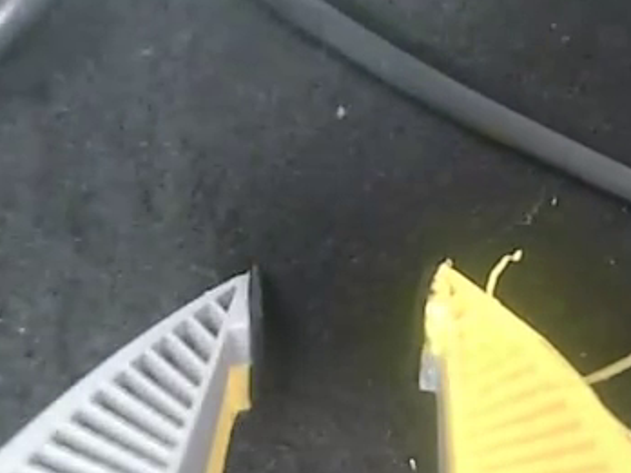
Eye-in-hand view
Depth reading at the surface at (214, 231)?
~12.3 cm.
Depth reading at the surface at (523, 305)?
~13.0 cm.
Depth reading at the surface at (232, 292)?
~12.0 cm.
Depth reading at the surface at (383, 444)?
~13.5 cm.
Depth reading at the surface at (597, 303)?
~13.1 cm.
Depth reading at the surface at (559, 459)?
~9.0 cm.
